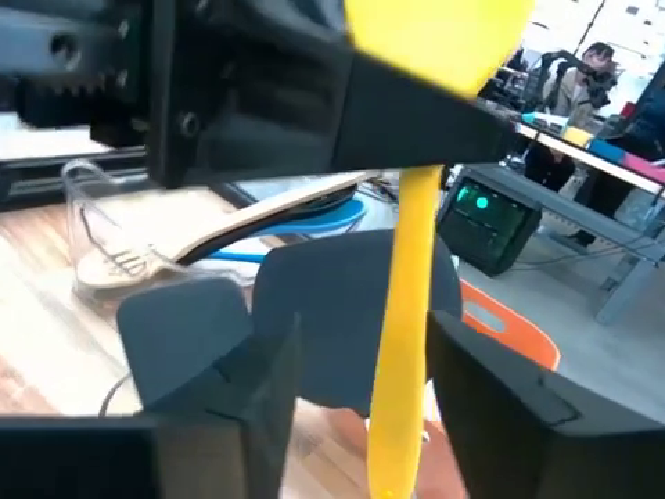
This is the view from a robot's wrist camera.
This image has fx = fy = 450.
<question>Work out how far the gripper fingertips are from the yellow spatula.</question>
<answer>6.9 cm</answer>
